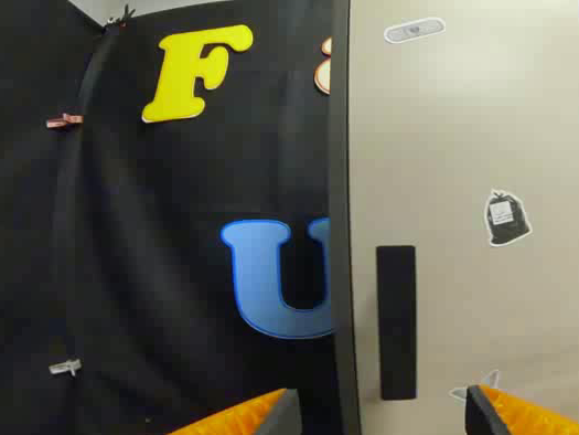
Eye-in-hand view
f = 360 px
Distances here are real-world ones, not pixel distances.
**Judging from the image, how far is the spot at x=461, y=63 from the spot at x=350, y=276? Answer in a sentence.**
A string stretched from the spot at x=461, y=63 to the spot at x=350, y=276 would measure 249 millimeters.

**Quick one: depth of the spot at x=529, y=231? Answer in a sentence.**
In camera coordinates, the spot at x=529, y=231 has a depth of 253 millimeters.

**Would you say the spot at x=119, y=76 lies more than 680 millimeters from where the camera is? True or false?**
True

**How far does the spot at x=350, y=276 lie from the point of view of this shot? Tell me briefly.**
The depth at the spot at x=350, y=276 is 290 millimeters.

